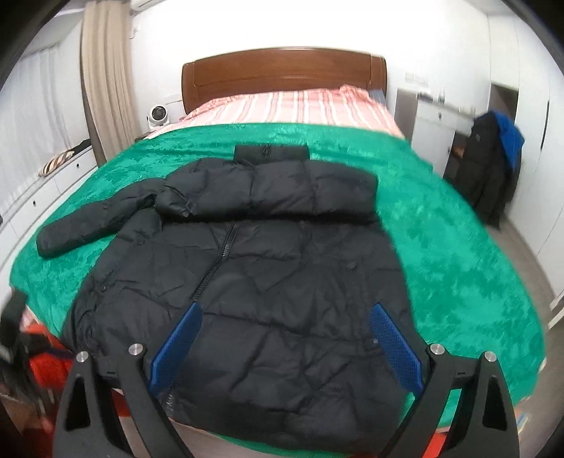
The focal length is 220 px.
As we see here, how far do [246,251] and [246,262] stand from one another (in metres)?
0.024

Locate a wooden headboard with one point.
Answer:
(282, 72)

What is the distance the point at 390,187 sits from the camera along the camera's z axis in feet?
1.651

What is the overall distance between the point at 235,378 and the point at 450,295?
324 mm

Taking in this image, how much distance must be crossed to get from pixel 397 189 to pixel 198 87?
7.055 ft

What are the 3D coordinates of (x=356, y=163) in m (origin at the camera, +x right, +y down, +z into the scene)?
(0.228, -0.237, 0.622)

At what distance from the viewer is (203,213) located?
375 millimetres

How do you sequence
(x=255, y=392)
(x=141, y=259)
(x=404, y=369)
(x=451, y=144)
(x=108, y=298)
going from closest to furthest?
(x=404, y=369)
(x=255, y=392)
(x=108, y=298)
(x=141, y=259)
(x=451, y=144)

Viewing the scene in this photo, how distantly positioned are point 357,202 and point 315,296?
19.8 cm

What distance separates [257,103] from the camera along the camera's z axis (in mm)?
1459

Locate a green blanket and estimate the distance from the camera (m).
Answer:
(440, 246), 0.343 m

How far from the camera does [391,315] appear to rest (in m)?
0.091

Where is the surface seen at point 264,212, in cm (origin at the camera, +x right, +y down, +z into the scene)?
(-3.1, -4.6, 36.2)

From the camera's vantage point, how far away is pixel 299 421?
0.487 feet

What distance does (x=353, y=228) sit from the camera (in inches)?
13.92

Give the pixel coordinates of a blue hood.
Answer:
(510,140)

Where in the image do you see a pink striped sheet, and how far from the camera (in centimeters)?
(300, 105), 142.3 centimeters

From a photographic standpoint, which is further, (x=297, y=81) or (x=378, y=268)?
(x=297, y=81)

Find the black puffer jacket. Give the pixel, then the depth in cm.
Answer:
(264, 275), 27.4 cm

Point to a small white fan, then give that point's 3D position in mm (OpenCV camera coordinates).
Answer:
(158,116), at (-1382, -1375, 1834)

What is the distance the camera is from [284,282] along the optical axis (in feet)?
0.869

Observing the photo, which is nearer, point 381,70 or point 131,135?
point 381,70

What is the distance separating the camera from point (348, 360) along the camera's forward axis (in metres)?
0.192
